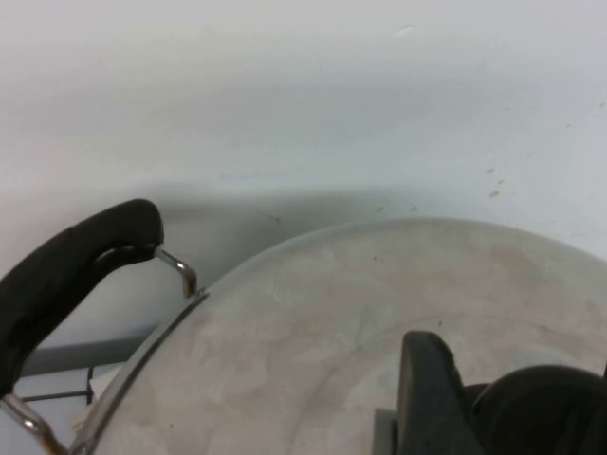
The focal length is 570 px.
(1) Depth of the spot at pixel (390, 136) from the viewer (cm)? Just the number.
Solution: 25.7
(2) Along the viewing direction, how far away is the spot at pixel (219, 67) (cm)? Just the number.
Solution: 21.2
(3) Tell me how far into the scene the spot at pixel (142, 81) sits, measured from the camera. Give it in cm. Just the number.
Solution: 21.1
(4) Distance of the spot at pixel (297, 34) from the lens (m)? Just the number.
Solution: 0.207
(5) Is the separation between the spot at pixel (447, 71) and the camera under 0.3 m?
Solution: yes
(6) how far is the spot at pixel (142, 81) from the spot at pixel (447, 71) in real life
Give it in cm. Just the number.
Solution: 11.9
